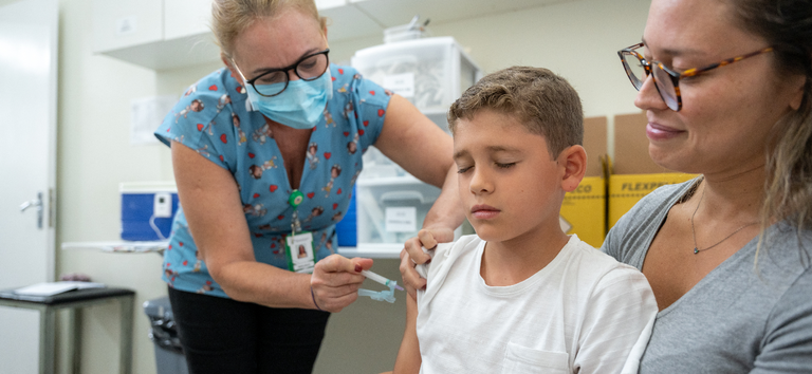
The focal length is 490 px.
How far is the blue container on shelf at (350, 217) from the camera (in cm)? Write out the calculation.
Edge pixels: (354, 185), (353, 247)
True size ~ 25.6 cm
Size in pixels = sqrt((354 - 353)**2 + (247 - 185)**2) = 62 px
Depth = focal length * true size / size in pixels = 490 * 25.6 / 62 = 202.3 cm
